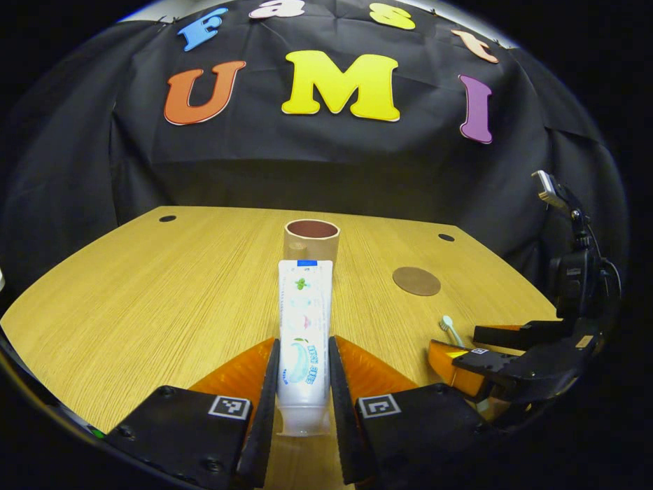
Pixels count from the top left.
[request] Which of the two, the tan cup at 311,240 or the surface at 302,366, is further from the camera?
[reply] Between the tan cup at 311,240 and the surface at 302,366, the object deeper in the scene is the tan cup at 311,240.
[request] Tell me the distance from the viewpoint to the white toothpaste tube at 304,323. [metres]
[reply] From the viewpoint of this photo, the white toothpaste tube at 304,323 is 0.132 metres away.
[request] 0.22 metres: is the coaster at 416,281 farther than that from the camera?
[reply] Yes.
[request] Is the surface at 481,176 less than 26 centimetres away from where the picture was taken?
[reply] No.
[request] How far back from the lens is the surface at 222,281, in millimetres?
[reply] The distance between the lens and the surface at 222,281 is 307 millimetres.
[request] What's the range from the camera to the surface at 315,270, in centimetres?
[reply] Seen from the camera, the surface at 315,270 lies at a depth of 15.3 centimetres.
